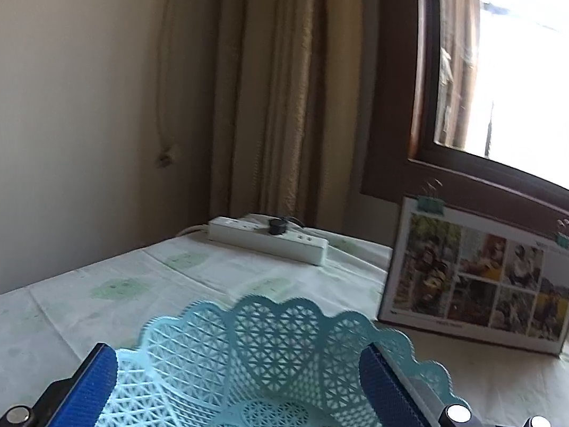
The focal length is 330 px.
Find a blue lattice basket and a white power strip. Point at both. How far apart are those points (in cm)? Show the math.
Blue lattice basket: pixel (264, 371), depth ≈ 23.8 cm
White power strip: pixel (299, 247), depth ≈ 46.9 cm
Offset across the image ≈ 12.4 cm
Depth offset = 46.9 - 23.8 = 23.1 cm
Straight-line distance = √(offset across the image² + depth offset²) = √(12.4² + 23.1²) = 26.2 cm
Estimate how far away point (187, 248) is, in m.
0.478
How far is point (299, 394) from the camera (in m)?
0.227
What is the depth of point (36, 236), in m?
0.584
